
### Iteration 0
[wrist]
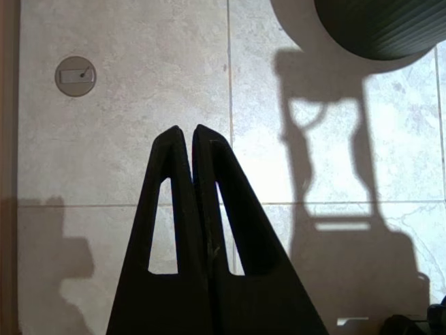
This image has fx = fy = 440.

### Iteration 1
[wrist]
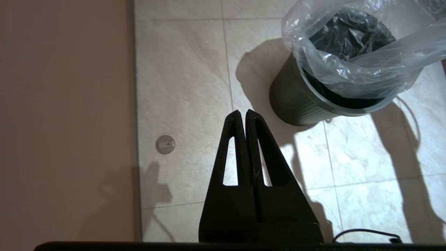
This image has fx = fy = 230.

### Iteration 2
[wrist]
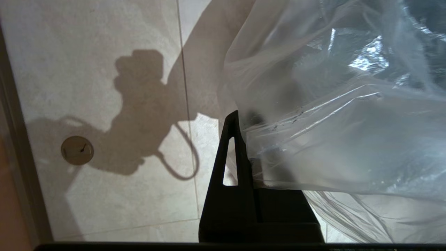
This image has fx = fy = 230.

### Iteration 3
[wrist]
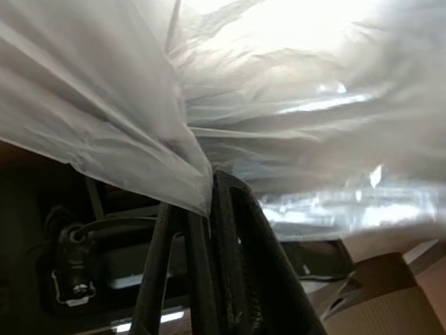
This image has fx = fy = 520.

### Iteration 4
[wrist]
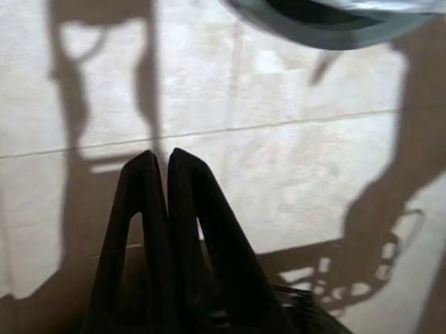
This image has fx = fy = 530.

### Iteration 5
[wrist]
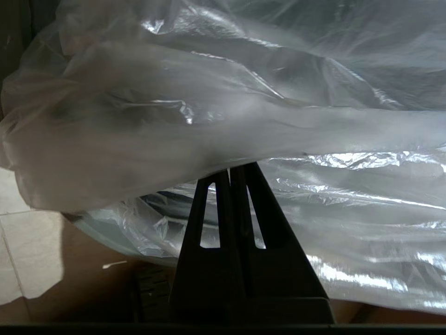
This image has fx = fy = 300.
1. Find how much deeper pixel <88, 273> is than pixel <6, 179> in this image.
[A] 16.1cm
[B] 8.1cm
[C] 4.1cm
A
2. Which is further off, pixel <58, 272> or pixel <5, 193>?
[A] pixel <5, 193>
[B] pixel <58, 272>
B
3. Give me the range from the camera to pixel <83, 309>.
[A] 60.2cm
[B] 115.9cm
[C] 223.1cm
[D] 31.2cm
A
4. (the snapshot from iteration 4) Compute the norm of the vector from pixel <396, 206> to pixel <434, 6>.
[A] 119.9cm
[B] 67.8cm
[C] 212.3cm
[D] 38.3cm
B
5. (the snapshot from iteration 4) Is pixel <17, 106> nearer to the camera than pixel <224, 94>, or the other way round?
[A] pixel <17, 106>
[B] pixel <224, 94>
A
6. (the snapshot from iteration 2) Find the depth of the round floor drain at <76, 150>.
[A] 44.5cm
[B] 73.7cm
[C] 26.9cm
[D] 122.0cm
A
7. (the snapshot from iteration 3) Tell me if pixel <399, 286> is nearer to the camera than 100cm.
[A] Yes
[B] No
B
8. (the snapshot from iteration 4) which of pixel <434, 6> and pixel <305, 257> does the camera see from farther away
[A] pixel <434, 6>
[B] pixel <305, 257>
B
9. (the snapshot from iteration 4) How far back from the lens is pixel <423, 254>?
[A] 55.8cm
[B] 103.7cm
B
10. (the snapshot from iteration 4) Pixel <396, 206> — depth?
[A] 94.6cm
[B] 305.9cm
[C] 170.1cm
A
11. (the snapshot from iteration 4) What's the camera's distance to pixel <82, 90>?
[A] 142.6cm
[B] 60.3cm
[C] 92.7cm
B
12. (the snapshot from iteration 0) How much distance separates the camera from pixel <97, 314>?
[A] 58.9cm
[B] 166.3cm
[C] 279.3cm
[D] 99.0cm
A
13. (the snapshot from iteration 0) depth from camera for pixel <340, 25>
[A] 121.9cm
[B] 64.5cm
B
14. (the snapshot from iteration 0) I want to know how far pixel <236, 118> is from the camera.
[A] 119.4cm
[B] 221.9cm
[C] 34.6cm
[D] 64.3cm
D
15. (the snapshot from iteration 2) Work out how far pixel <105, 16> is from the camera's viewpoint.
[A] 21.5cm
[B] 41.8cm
B
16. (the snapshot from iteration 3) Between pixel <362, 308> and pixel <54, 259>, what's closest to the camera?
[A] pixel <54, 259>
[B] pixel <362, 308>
A
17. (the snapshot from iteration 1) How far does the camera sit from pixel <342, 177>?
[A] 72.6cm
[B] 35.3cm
A
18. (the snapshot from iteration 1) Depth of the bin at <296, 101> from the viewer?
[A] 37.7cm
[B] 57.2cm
B
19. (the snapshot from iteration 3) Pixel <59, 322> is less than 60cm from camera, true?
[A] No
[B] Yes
B
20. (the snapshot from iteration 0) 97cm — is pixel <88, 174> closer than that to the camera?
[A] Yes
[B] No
A
